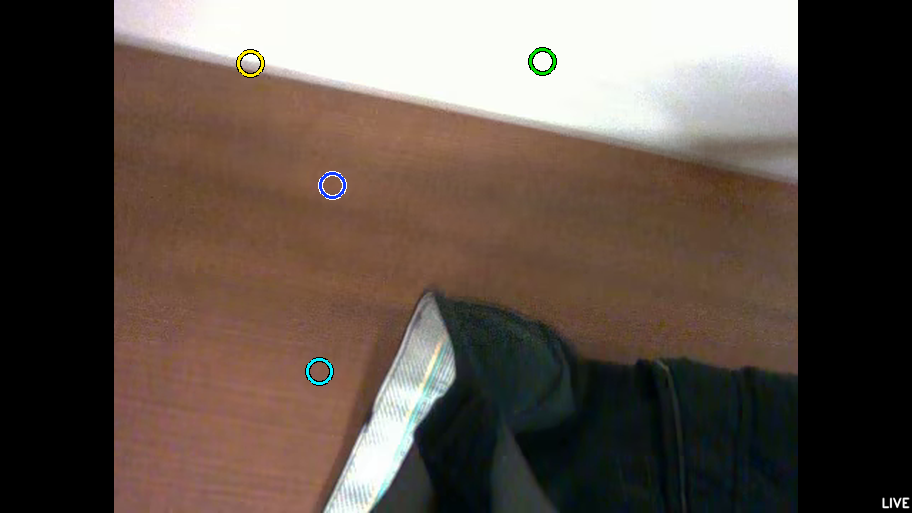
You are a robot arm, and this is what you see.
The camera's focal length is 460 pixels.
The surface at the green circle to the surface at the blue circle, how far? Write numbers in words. fifteen centimetres
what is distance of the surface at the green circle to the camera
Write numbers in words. twenty-eight centimetres
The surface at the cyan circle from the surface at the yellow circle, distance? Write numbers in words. twenty-two centimetres
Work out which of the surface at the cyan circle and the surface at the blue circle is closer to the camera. the surface at the cyan circle
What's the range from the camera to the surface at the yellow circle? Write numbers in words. thirty-three centimetres
